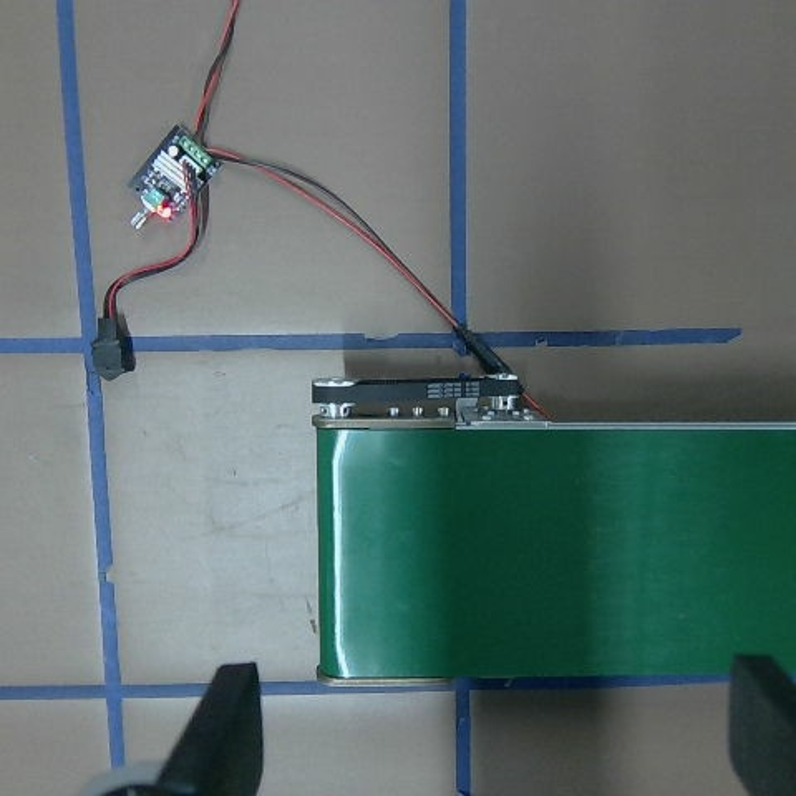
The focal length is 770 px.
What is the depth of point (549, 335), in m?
0.501
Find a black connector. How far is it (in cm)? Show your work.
Pixel: (113, 347)
Endpoints: (109, 320), (116, 377)
Apparent size = sqrt((116 - 109)^2 + (377 - 320)^2) = 57 px
Real size ≈ 3.6 cm
Depth = focal length * real size / apparent size = 770 * 3.6 / 57 = 48.6 cm
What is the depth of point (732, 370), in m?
0.508
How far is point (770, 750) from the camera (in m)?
0.127
